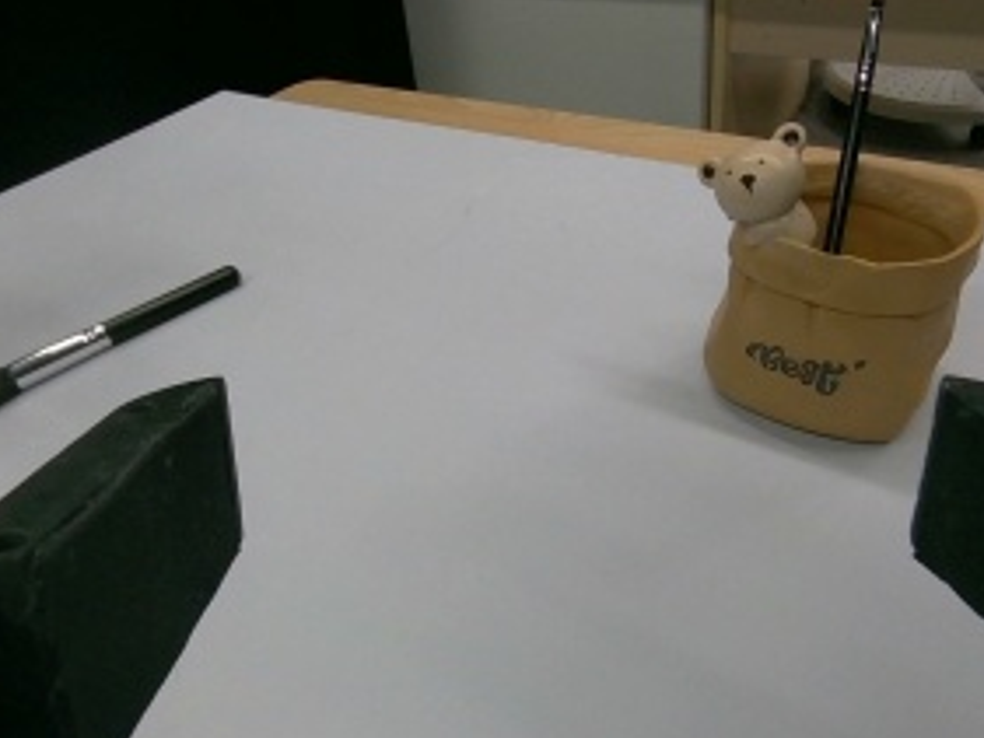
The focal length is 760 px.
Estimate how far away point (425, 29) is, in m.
1.747
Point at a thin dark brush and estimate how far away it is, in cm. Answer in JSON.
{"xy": [856, 99], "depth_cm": 26.8}
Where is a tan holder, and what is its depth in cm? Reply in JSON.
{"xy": [838, 323], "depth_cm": 24.1}
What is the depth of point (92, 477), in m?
0.069
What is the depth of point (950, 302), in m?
0.236
